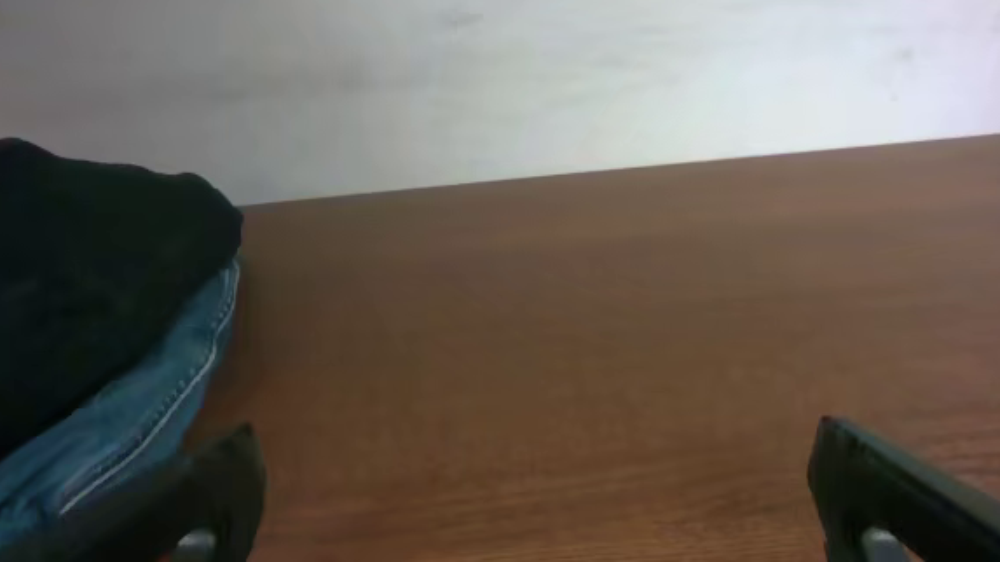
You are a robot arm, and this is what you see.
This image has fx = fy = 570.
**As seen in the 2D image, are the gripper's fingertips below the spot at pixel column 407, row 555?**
no

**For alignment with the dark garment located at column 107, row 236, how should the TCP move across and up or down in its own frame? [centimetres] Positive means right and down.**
[-26.2, 7.0]

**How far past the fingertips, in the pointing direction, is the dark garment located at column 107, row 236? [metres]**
0.235

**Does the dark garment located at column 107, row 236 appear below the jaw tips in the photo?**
no

